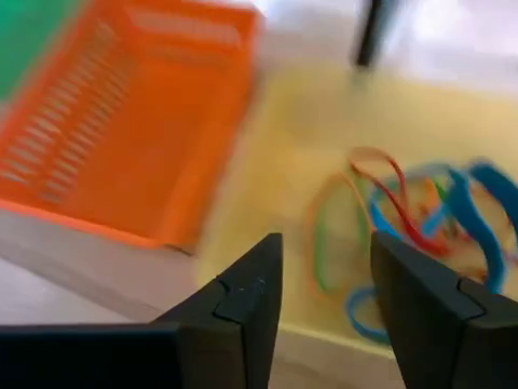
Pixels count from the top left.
The gripper's remaining advance to be level with the orange tray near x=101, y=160 is 130 millimetres.
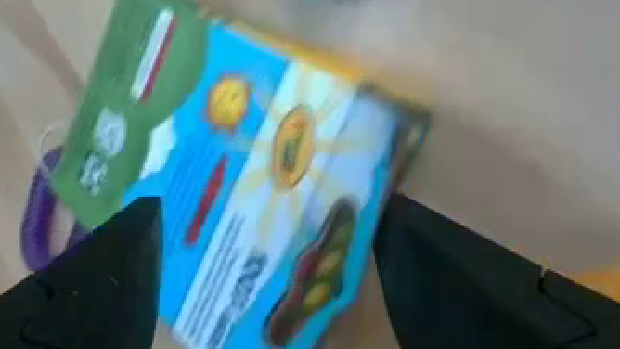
The gripper's remaining advance to be level with the box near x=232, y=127 is 33 millimetres.
